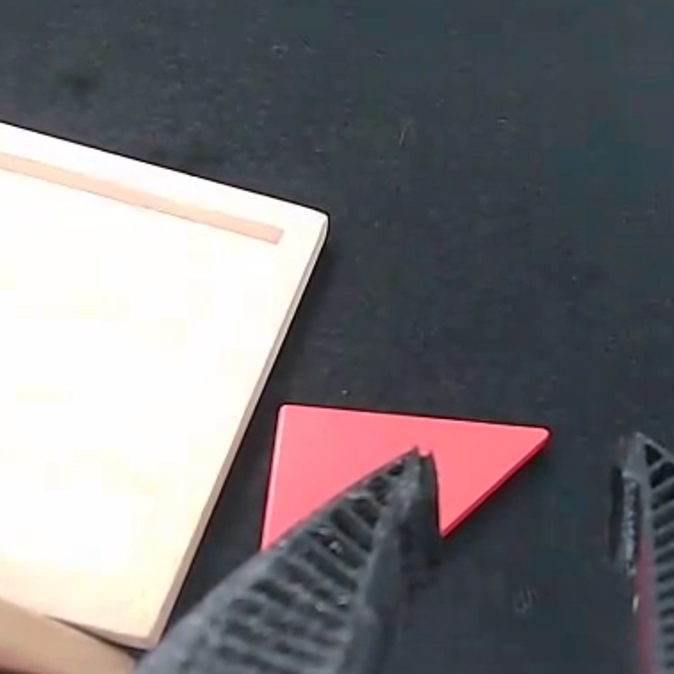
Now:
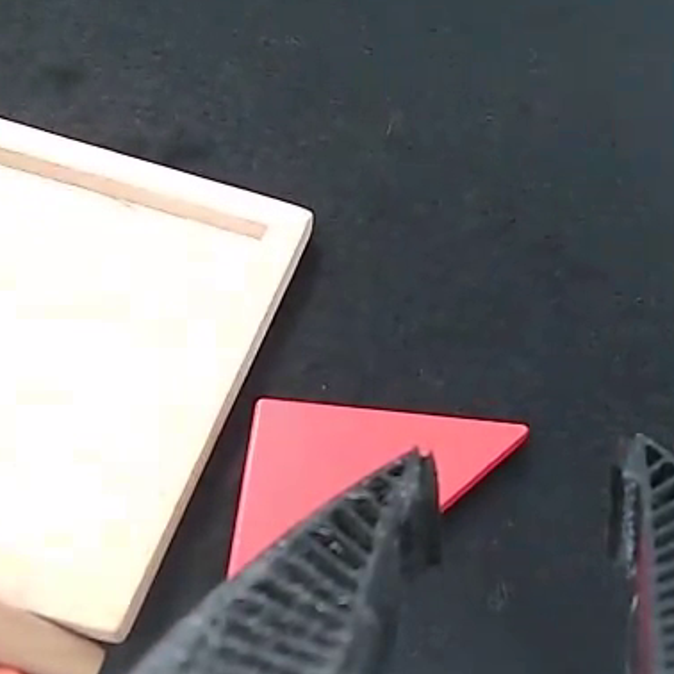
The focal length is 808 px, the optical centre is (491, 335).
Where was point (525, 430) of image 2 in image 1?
[546, 434]
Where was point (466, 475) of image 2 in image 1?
[488, 479]
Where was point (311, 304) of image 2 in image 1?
[329, 310]
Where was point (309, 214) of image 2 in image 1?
[324, 218]
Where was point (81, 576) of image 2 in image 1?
[110, 585]
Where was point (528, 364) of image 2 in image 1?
[546, 368]
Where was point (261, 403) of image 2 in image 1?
[284, 410]
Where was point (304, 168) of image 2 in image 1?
[319, 174]
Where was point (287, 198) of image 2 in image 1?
[303, 202]
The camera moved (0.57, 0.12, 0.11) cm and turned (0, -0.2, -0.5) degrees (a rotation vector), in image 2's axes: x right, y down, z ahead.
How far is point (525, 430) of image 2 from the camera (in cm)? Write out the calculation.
Match in image 1: (546, 434)
Lens distortion: small
With the camera's turn undone = (546, 434) rotated by (0, 0.2, 0.5) degrees = (548, 435)
Shift in x = 548 − 525 = 23 px
Pixels from centre = 548 − 491 = 57 px
Depth = (focal length × move right − pixels from centre × move ahead) / shift = (808 × 0.57 − 57 × 0.11) / 23 = (460.56 − 6.27) / 23 = 454.29 / 23 = 19.8 cm
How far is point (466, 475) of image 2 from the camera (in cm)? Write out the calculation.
Match in image 1: (488, 479)
Lens distortion: small
With the camera's turn undone = (488, 479) rotated by (0, 0.2, 0.5) degrees = (490, 479)
Shift in x = 490 − 466 = 24 px
Pixels from centre = 490 − 491 = -1 px
Depth = (focal length × move right − pixels from centre × move ahead) / shift = (808 × 0.57 − (-1) × 0.11) / 24 = (460.56 − (-0.11)) / 24 = 460.67 / 24 = 19.2 cm
